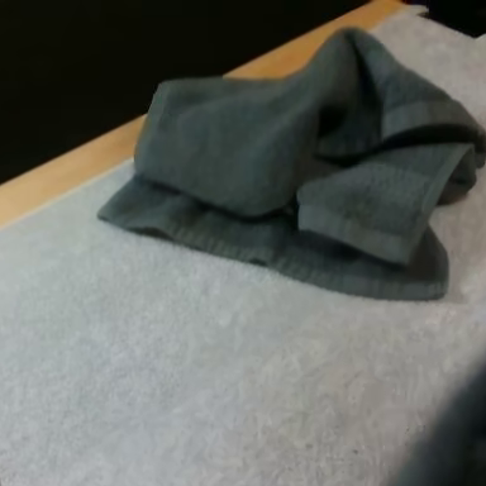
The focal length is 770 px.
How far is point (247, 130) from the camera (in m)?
0.562
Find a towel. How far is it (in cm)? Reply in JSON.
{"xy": [313, 174], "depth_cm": 55.3}
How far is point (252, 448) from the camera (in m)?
0.455
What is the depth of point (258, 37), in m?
0.813
